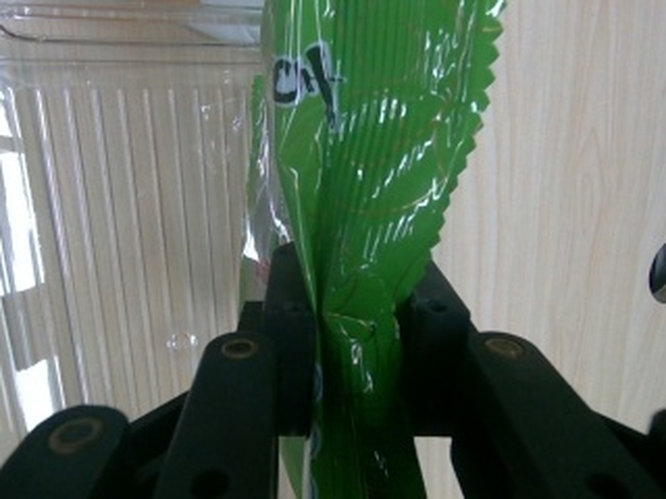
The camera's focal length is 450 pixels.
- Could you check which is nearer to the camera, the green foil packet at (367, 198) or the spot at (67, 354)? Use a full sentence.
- When the green foil packet at (367, 198) and the spot at (67, 354) are compared by distance to the camera, the closer is the green foil packet at (367, 198).
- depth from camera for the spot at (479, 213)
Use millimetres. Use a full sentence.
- The camera sees the spot at (479, 213) at a depth of 257 millimetres.
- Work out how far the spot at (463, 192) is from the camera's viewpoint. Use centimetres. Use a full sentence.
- The spot at (463, 192) appears at a camera distance of 25.0 centimetres.
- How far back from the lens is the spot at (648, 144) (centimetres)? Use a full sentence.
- Along the camera's viewing axis, the spot at (648, 144) is 28.7 centimetres out.
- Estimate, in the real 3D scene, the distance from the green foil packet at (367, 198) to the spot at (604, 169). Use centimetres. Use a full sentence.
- The distance of the green foil packet at (367, 198) from the spot at (604, 169) is about 26.4 centimetres.
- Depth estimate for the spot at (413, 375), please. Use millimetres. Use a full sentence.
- From the lens, the spot at (413, 375) is about 78 millimetres away.
